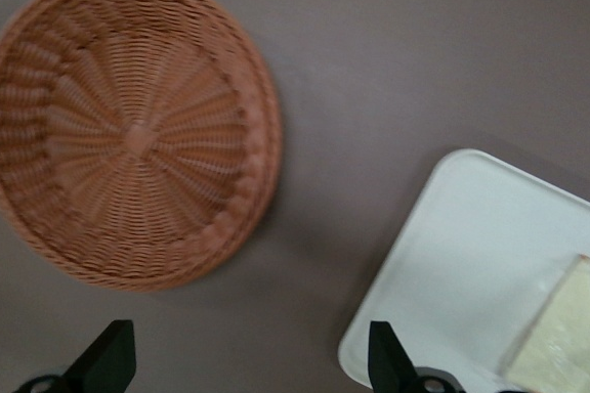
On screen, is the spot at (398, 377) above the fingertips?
no
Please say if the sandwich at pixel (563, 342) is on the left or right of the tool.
right
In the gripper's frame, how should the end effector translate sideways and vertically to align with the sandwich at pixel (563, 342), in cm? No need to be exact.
right: 29 cm, down: 13 cm
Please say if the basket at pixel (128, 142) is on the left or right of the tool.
left
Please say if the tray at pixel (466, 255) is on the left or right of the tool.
right
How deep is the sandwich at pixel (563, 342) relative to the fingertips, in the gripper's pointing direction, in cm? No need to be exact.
21 cm
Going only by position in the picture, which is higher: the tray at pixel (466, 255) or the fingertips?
the tray at pixel (466, 255)
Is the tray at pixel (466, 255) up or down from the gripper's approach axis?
down
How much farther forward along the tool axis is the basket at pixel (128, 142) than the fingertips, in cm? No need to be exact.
26 cm
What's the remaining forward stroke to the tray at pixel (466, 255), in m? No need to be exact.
0.23 m
